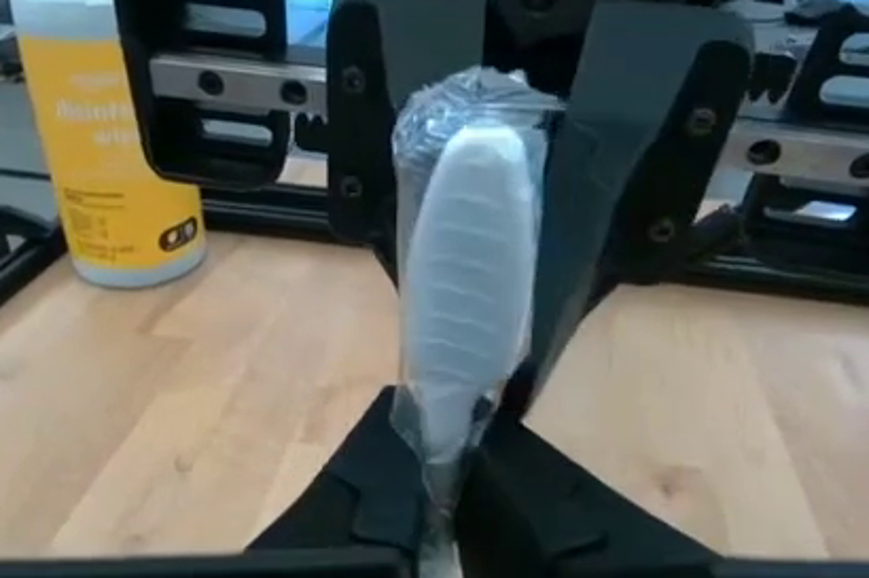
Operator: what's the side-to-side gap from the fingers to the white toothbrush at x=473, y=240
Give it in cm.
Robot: right 0.2 cm
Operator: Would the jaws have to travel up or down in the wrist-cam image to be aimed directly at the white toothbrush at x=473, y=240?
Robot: up
